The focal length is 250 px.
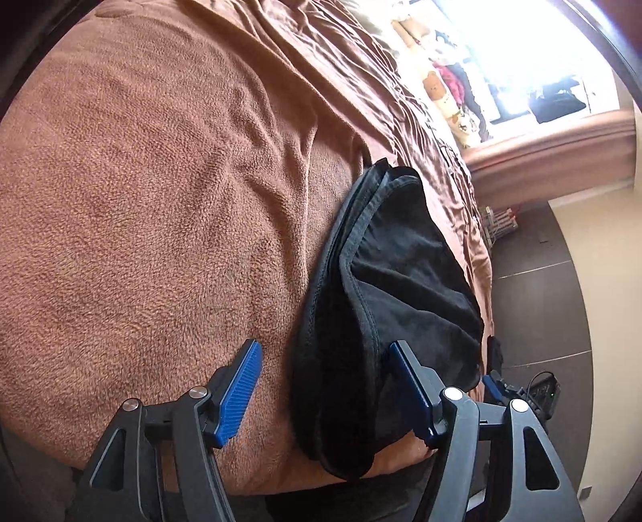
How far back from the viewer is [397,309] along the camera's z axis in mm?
175

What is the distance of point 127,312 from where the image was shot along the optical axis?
0.071 m

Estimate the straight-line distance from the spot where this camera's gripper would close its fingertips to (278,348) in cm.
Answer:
2.4

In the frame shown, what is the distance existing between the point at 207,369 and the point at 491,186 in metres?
2.093

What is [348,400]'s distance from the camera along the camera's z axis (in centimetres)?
11.4

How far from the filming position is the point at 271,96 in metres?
0.163

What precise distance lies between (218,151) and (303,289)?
9.6 cm

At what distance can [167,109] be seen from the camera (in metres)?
0.097

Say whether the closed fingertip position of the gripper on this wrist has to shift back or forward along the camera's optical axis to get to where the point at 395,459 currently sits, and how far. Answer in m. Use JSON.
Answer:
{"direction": "forward", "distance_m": 0.049}

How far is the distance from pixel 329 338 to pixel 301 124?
0.172 metres

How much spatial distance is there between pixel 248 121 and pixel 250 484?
0.216 m

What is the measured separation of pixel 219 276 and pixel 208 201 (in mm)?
38

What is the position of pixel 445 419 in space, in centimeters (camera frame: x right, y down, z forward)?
(4.0, 4.6, 6.5)

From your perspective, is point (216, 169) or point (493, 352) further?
point (493, 352)

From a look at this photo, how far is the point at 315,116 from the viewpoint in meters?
0.186

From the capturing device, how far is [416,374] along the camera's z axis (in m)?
0.087

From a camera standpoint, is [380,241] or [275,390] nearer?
[275,390]

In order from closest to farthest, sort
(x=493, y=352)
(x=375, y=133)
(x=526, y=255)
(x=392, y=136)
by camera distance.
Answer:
(x=375, y=133) → (x=392, y=136) → (x=493, y=352) → (x=526, y=255)

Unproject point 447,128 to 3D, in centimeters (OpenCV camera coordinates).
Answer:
(76.7, -91.8, 116.7)

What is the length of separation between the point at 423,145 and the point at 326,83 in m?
0.367

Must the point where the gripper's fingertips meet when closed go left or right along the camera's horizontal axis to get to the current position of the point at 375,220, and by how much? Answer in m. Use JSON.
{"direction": "right", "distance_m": 0.048}

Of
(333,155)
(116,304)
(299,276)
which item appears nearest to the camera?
(116,304)

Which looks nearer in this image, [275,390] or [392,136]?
[275,390]

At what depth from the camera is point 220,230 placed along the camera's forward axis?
0.364ft

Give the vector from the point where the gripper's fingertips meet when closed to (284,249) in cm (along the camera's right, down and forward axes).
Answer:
(-2.2, -5.1, 1.1)

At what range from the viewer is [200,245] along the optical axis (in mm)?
103

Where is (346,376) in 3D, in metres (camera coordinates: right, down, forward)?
(0.012, 0.050, 0.118)
